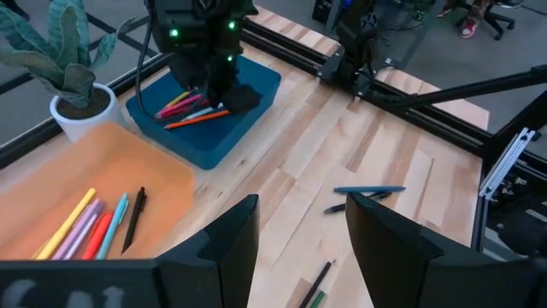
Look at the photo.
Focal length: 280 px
[request] For someone standing in front of the camera and facing it, is the yellow pencil at pixel 63,230 to their right or left?
[reply] Right.
[request] Suppose another picture is butted against this photo's right edge. Is the blue pen at pixel 124,202 nearer that shared border than the opposite edge?
[reply] No.
